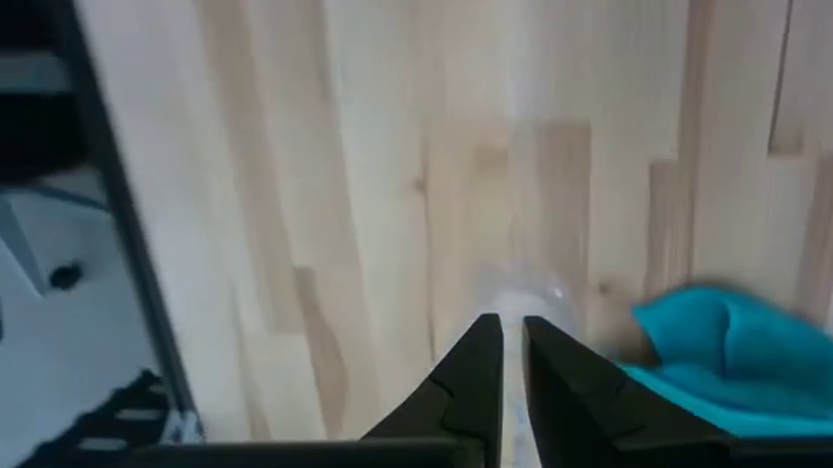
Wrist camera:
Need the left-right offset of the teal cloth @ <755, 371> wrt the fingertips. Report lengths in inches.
right 5.7 in
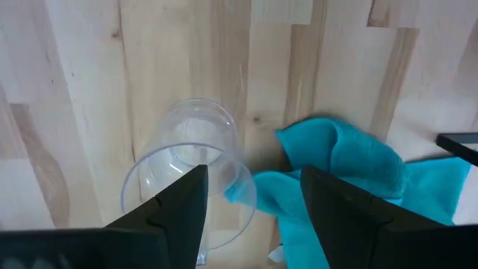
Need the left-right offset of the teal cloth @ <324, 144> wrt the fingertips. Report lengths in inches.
right 2.5 in
